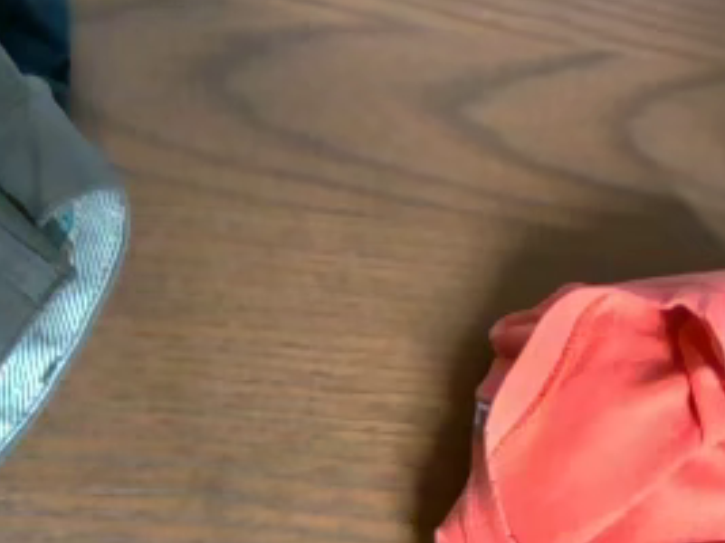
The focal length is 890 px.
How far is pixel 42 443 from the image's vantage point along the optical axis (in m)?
0.335

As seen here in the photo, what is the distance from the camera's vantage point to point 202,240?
376 mm

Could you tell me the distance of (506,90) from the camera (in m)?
0.441

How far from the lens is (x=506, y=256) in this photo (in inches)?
16.47

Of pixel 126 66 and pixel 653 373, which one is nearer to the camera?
pixel 653 373

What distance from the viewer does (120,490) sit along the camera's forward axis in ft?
1.113

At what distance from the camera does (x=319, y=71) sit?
0.413m

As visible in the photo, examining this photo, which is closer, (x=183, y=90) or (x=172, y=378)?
(x=172, y=378)

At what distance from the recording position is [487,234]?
41.8 centimetres

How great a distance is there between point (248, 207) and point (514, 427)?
147mm

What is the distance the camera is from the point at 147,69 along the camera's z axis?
388 millimetres

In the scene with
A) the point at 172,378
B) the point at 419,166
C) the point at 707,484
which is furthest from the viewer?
the point at 419,166

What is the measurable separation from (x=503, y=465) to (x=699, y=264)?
18.2cm

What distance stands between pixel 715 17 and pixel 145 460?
1.236ft

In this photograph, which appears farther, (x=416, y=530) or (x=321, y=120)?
(x=321, y=120)

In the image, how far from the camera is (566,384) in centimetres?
34.3

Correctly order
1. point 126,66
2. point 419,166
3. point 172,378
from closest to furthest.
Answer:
point 172,378, point 126,66, point 419,166

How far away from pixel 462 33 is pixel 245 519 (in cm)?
25.3

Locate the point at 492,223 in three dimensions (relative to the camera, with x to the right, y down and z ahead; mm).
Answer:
(60, -21, 420)

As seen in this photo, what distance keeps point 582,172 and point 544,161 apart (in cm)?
2.1

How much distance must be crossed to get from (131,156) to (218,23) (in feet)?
0.249

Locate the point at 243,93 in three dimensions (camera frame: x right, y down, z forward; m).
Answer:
(-0.054, -0.078, 0.398)

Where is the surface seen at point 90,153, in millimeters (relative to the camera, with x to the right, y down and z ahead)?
(-82, -35, 266)
